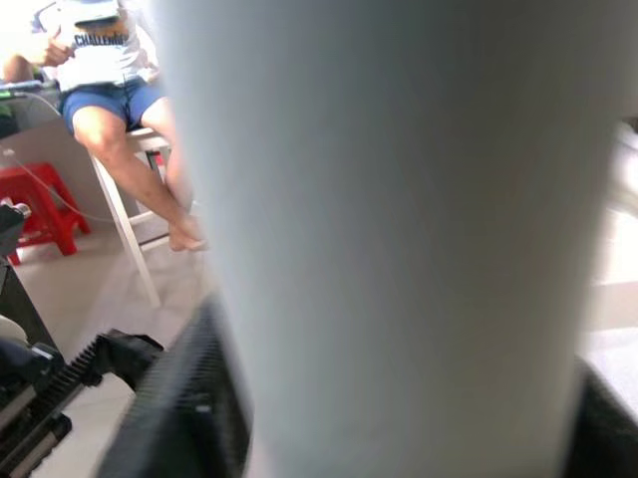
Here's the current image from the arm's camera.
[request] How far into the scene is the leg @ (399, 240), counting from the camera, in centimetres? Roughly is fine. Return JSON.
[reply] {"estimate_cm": 5}
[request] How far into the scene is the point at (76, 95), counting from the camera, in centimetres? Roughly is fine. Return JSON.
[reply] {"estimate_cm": 118}
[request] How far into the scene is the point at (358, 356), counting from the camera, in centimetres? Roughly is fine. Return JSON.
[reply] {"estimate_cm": 6}
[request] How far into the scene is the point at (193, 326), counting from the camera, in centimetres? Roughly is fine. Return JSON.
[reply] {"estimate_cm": 7}
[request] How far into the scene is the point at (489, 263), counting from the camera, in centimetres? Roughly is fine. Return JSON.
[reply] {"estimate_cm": 5}
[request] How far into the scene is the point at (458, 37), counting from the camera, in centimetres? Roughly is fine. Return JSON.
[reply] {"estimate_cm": 4}
